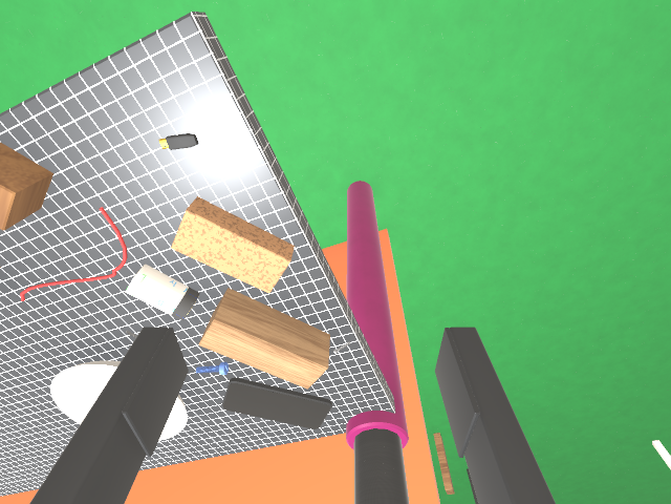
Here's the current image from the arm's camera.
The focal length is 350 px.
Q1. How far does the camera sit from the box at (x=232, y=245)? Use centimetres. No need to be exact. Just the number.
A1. 31

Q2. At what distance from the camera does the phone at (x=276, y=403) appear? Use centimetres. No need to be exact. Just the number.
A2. 47

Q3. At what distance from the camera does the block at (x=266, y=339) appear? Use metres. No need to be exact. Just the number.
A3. 0.35

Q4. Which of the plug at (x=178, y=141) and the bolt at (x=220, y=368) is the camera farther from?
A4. bolt

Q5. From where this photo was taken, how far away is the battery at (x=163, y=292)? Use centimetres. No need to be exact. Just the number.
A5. 34

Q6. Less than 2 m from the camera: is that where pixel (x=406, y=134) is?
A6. yep

